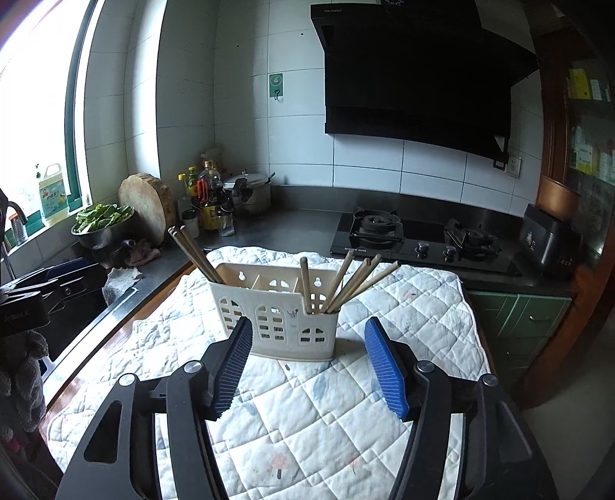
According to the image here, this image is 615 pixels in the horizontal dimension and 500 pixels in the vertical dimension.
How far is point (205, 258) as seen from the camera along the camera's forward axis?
305 mm

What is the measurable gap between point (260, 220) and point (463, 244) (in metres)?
0.854

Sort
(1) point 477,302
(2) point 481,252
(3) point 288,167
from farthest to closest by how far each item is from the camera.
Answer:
(3) point 288,167
(2) point 481,252
(1) point 477,302

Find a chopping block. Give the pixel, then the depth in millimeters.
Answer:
(148,208), 706 millimeters

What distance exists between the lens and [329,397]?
12.05 inches

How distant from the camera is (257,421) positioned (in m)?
0.268

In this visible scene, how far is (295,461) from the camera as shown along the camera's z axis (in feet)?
0.710

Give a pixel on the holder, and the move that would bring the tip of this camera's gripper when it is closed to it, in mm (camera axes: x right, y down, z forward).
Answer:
[275, 314], offset (-44, 36, 193)

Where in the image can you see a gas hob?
(415, 239)

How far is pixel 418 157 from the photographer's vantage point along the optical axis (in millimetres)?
934

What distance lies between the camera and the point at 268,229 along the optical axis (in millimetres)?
946

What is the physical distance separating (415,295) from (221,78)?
4.449 feet

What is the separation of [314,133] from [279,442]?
3.737 ft

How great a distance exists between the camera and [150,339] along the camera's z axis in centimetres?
38.0

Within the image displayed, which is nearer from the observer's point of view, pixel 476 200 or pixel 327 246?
pixel 327 246

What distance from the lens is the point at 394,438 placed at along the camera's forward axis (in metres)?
0.237

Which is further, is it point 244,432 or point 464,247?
point 464,247

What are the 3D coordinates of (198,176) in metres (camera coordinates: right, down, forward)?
(-0.426, -0.337, 0.827)

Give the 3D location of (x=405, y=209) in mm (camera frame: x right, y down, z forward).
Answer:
(473, -250, 1049)

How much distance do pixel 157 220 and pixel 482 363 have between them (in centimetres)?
100.3
